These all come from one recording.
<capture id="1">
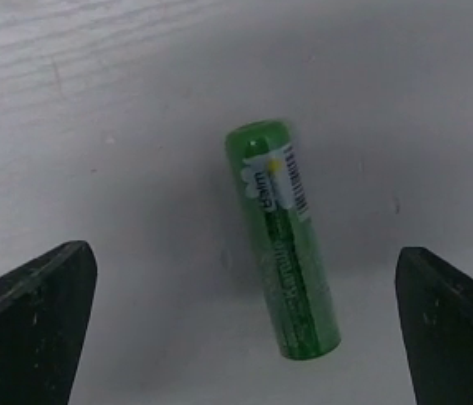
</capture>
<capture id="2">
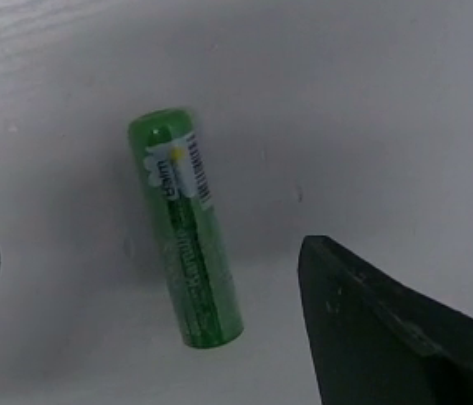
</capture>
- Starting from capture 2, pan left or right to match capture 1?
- Left.
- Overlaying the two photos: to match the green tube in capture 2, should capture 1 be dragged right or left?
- Left.
